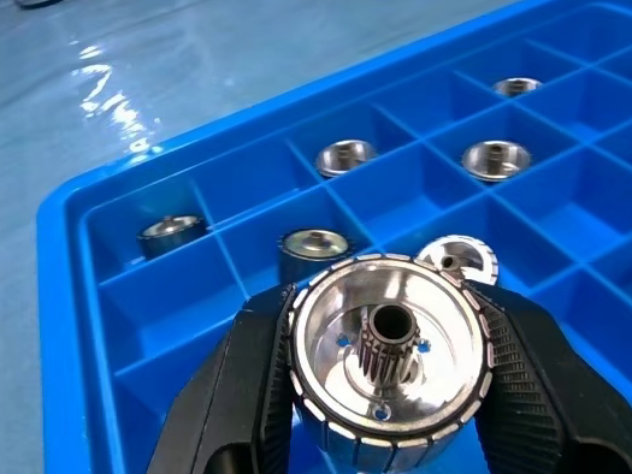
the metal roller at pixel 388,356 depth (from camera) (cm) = 7.5
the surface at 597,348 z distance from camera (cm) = 17.5
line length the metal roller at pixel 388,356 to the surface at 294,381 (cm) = 1.6
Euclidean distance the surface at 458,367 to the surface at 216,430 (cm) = 4.1
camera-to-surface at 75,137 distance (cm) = 41.1
